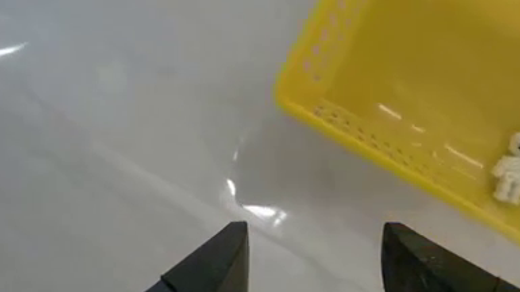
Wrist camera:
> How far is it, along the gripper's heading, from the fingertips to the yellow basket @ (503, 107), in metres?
0.120 m
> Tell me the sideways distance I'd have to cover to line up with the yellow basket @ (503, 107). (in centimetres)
9.7 cm right
